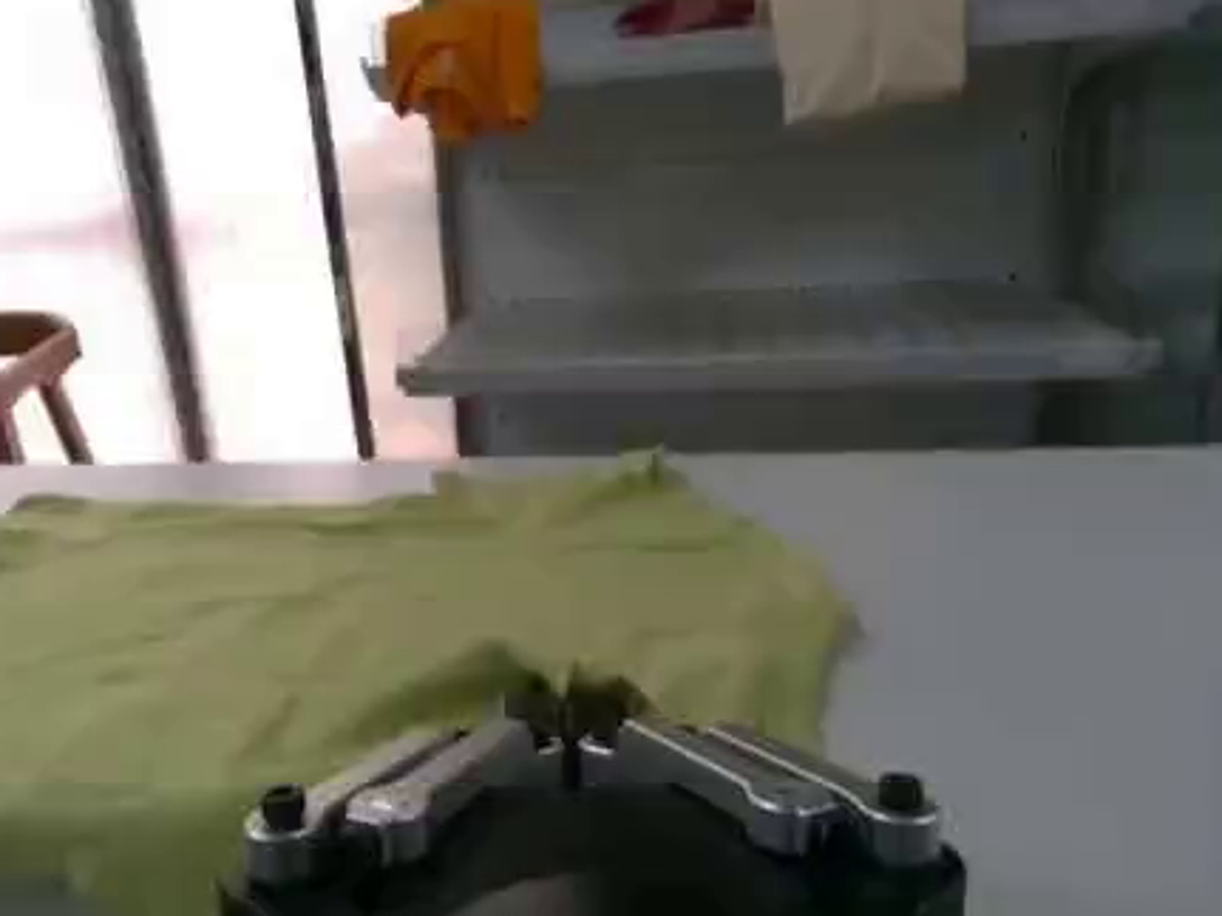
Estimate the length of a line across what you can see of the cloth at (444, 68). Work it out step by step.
True span ≈ 18.2 cm
Edge pixels: (387, 68), (540, 68)
Span in pixels = 540 - 387 = 153 px
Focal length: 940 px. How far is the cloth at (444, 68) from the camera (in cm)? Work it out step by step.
Depth = focal length · true span / span in pixels = 940 · 18.2 / 153 = 111.8 cm
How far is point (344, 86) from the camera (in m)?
1.65
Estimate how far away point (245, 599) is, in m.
0.48
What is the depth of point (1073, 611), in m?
0.41
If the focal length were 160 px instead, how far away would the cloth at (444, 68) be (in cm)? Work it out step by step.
Depth = focal length · true span / span in pixels = 160 · 18.2 / 153 = 19.0 cm
